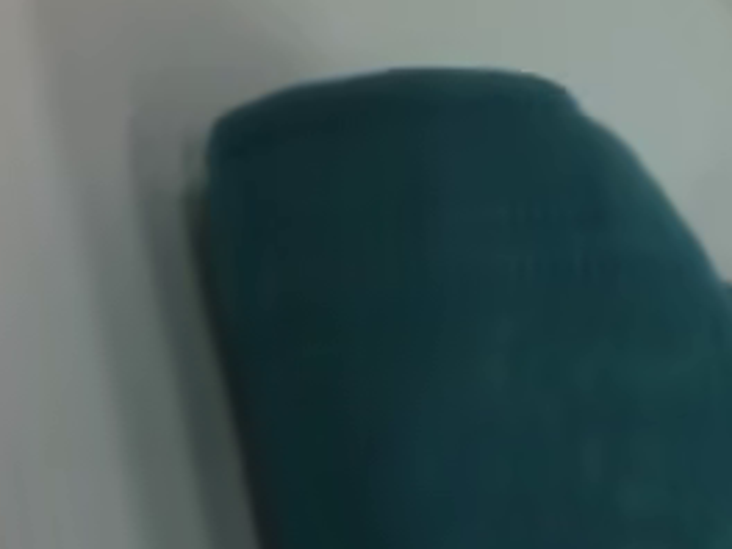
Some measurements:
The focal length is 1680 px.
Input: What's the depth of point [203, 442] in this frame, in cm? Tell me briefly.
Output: Maybe 20 cm.
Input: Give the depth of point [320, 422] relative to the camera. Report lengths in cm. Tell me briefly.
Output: About 21 cm.
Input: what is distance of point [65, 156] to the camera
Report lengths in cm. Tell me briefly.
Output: 20 cm, roughly.
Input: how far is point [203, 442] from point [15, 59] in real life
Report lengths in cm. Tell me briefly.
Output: Looks like 5 cm.
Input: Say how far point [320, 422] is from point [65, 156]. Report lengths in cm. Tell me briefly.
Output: Best guess: 4 cm.
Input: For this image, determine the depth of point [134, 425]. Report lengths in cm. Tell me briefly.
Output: 19 cm or so.
